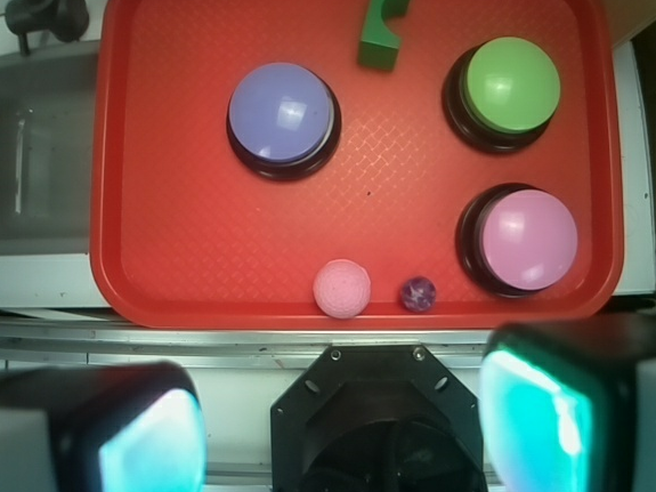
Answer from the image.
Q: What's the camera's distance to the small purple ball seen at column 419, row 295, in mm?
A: 274mm
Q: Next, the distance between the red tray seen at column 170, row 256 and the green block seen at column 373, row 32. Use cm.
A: 22.7cm
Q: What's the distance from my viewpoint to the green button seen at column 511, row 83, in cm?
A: 26.2cm
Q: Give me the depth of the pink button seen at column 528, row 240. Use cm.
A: 25.5cm
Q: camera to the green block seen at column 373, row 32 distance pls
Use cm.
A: 27.3cm
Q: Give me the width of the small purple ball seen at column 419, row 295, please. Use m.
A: 0.026m
